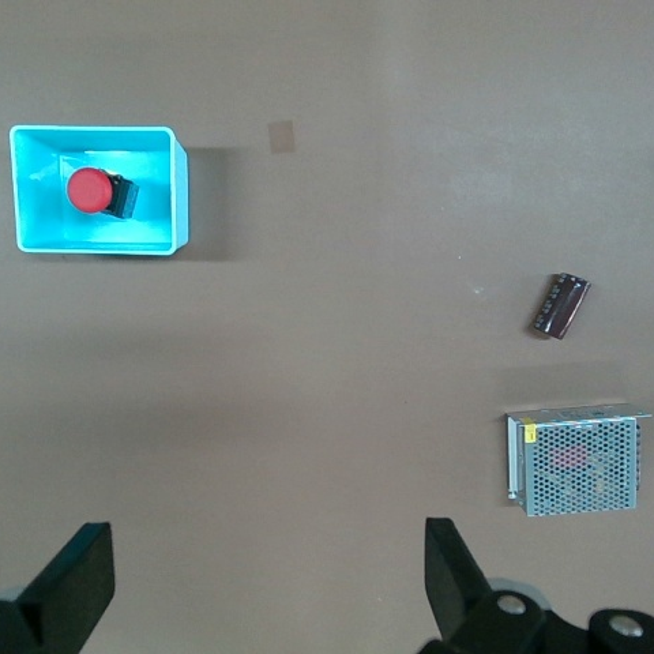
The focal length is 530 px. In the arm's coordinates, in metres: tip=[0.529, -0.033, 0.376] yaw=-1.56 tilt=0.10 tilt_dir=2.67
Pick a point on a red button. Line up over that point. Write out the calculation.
Red button: pixel (90, 190)
Where the gripper would land: (313, 326)
Error right in the image ≈ -0.187 m
Error up in the image ≈ 0.134 m
Image right, in the arm's axes = (cos(yaw), sin(yaw)) = (cos(-1.56), sin(-1.56)) = (0.011, -1.000)
Image up, in the arm's axes = (-sin(yaw), cos(yaw)) = (1.000, 0.011)
Move = error right * image right + error up * image up = -0.187 * (0.011, -1.000) + 0.134 * (1.000, 0.011) = (0.132, 0.188) m
Target = tip + move = (0.529, -0.033) + (0.132, 0.188) = (0.661, 0.155) m
Distance to move = sqrt(0.132^2 + 0.188^2) = 0.230 m
Lined up to begin with (within 0.02 m)? 0.230 >= 0.02, so no
